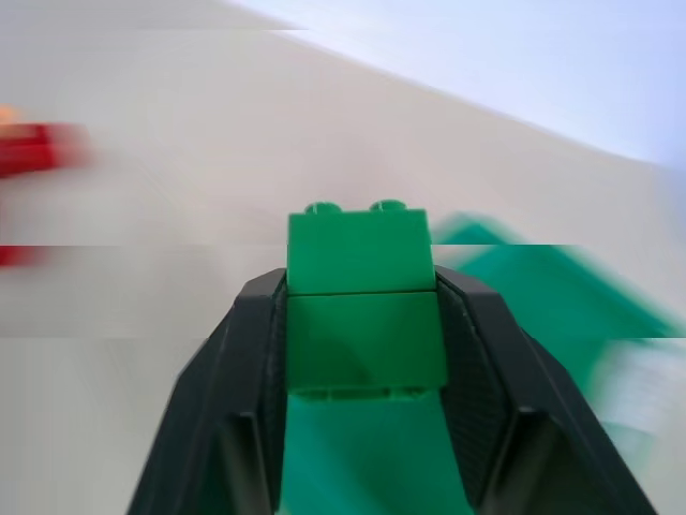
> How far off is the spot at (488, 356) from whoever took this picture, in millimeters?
62
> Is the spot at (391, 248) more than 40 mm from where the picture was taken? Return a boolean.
true
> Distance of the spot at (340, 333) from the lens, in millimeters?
84
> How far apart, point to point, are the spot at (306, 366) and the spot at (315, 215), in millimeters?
33
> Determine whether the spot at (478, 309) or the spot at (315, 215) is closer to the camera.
spot at (478, 309)
